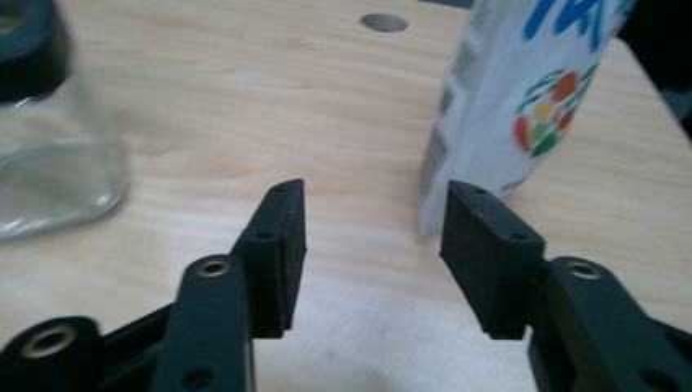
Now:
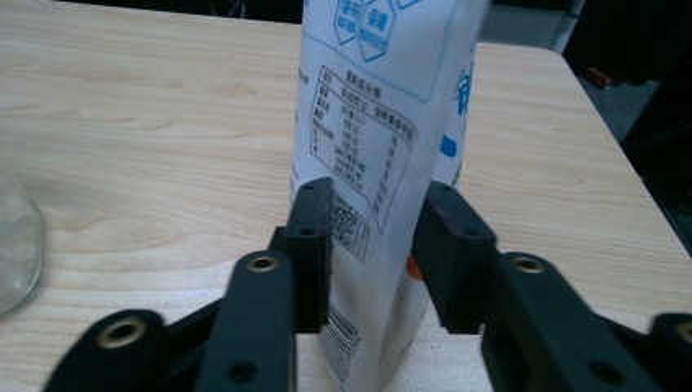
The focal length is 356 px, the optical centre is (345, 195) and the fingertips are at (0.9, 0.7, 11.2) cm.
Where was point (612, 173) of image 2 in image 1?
[675, 158]
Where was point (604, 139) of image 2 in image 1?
[666, 125]
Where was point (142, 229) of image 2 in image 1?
[213, 161]
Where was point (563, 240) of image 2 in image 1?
[625, 213]
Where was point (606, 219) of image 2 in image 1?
[668, 199]
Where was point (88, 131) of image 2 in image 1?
[156, 69]
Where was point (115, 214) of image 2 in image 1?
[186, 145]
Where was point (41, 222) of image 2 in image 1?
[120, 146]
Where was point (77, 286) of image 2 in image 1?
[156, 204]
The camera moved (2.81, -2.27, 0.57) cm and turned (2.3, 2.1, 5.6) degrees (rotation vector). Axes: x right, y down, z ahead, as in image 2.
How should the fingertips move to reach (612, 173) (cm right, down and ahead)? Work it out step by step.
Same point in image 1: (675, 158)
Lens distortion: small
With the camera's turn undone = (675, 158) rotated by (-2.3, -2.1, -5.6) degrees = (646, 143)
Parallax in x = 646 - 612 = 34 px
Pixels from centre = 646 - 345 = 301 px
Depth = (focal length · move right - pixels from centre · move ahead) / parallax = (356 · 2.81 - 301 · 0.57) / 34 = (1000.36 - 171.57) / 34 = 828.79 / 34 = 24.4 cm
Right of the camera ≈ 18.5 cm
Down from the camera ≈ -1.5 cm
Offset = (right, down, depth) - fingertips = (18.5, -1.5, 24.4) - (0.9, 0.7, 11.2) = (17.6, -2.2, 13.2) cm
Would closing now pinch that exact spot? no
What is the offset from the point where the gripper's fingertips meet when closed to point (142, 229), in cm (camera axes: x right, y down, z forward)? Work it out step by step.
Same point in image 1: (213, 161)
Lens distortion: small
With the camera's turn undone = (213, 161) rotated by (-2.3, -2.1, -5.6) degrees = (196, 189)
Parallax in x = 196 - 142 = 54 px
Pixels from centre = 196 - 345 = -149 px
Depth = (focal length · move right - pixels from centre · move ahead) / parallax = (356 · 2.81 - (-149) · 0.57) / 54 = (1000.36 - (-84.93)) / 54 = 1085.29 / 54 = 20.1 cm
Right of the camera = (x - centre x) · depth / focal length = (142 - 345) · 20.1 / 356 = -11.5 cm
Down from the camera = (y - centre y) · depth / focal length = (229 - 195) · 20.1 / 356 = 1.9 cm
Offset = (right, down, depth) - fingertips = (-11.5, 1.9, 20.1) - (0.9, 0.7, 11.2) = (-12.4, 1.2, 8.9) cm
Would closing now pinch that exact spot? no
